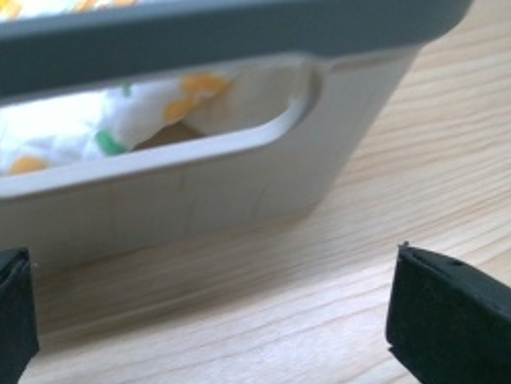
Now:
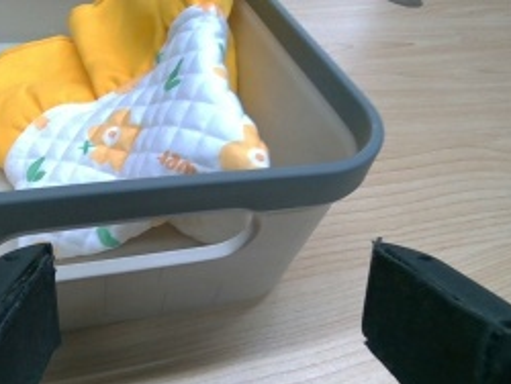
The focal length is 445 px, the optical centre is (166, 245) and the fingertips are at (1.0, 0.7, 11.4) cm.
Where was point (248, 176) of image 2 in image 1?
out of view
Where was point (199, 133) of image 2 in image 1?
out of view
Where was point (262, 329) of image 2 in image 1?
[316, 247]
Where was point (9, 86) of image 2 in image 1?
out of view
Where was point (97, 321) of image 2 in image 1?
[105, 252]
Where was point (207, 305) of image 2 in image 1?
[245, 221]
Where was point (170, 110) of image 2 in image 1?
out of view
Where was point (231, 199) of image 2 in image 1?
[287, 34]
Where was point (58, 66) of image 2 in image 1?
out of view
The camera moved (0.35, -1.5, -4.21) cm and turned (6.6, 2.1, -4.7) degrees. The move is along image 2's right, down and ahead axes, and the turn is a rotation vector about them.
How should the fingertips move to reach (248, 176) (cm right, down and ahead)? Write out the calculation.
Same point in image 1: out of view, so can't triangulate
Depth by eye ≈ 13.0 cm
Right of the camera = (x − centre x) × depth ÷ focal length = (248 − 166) × 13.0 ÷ 445 = 2.4 cm
Down from the camera = (y − centre y) × depth ÷ focal length = (176 − 245) × 13.0 ÷ 445 = -2.0 cm
From the fingertips = (right, down, depth) − fingertips = (2.4, -2.0, 13.0) − (1.0, 0.7, 11.4) = (1.4, -2.7, 1.6) cm
Would the fingertips close on that exact spot? no
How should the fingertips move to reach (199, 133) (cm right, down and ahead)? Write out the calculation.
Same point in image 1: out of view, so can't triangulate
Depth by eye ≈ 16.7 cm
Right of the camera = (x − centre x) × depth ÷ focal length = (199 − 166) × 16.7 ÷ 445 = 1.2 cm
Down from the camera = (y − centre y) × depth ÷ focal length = (133 − 245) × 16.7 ÷ 445 = -4.2 cm
From the fingertips = (right, down, depth) − fingertips = (1.2, -4.2, 16.7) − (1.0, 0.7, 11.4) = (0.2, -4.9, 5.3) cm
Would the fingertips close on that exact spot? no
